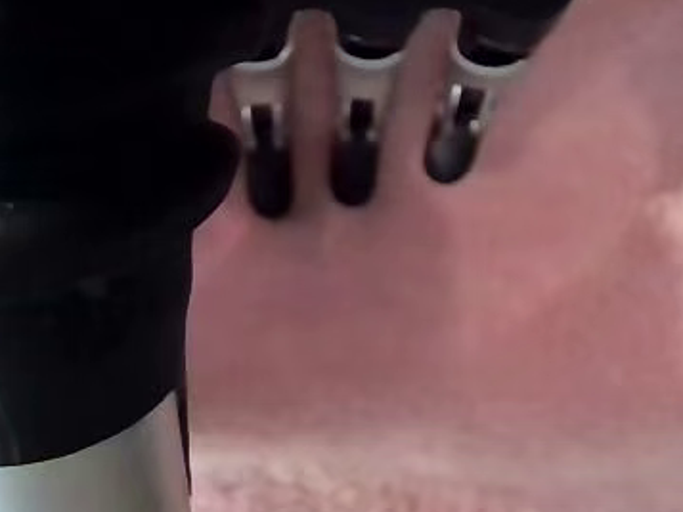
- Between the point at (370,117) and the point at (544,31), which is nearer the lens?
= point at (544,31)
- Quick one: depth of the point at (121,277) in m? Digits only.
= 0.062
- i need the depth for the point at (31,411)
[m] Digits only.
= 0.065
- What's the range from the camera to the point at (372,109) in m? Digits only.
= 0.123
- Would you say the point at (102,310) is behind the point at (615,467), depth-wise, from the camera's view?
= No
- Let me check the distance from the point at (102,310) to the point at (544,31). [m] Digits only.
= 0.084
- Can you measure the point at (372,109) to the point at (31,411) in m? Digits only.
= 0.086
